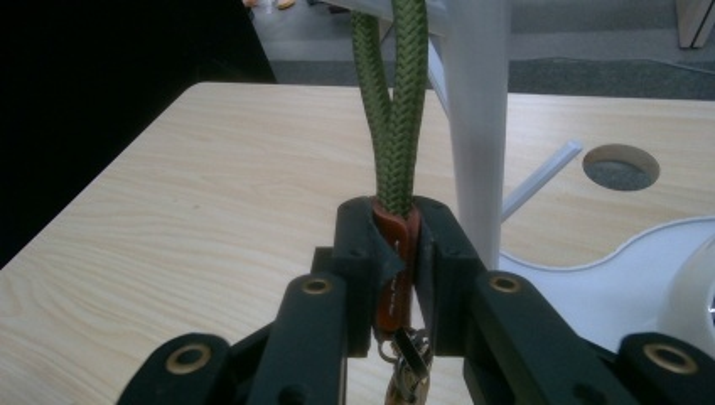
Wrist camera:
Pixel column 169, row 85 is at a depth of 1.077 m.
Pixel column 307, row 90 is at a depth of 0.460 m.
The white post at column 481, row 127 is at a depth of 0.126 m.
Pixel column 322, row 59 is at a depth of 1.882 m.
